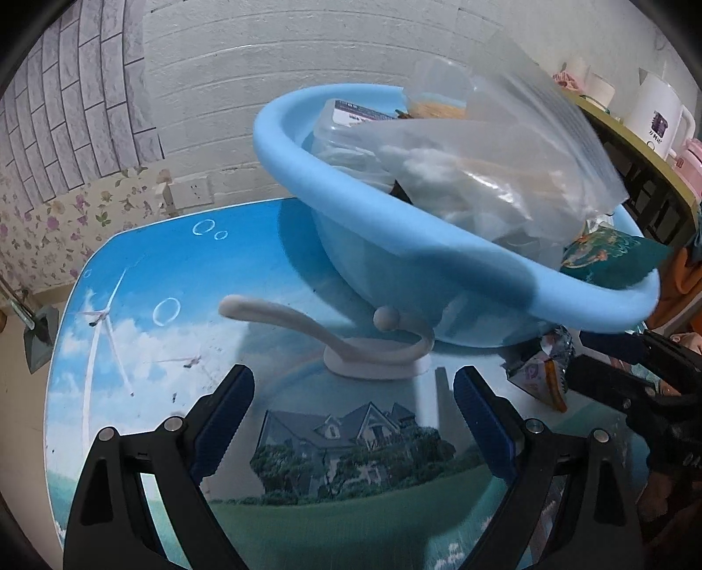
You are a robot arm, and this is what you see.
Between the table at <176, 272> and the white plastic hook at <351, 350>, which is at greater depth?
the table
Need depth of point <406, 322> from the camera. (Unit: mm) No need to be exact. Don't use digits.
one hundred five millimetres
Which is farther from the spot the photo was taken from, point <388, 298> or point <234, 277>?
point <234, 277>
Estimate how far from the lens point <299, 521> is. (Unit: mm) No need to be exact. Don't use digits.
eighty-four millimetres
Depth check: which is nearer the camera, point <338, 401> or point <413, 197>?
point <413, 197>
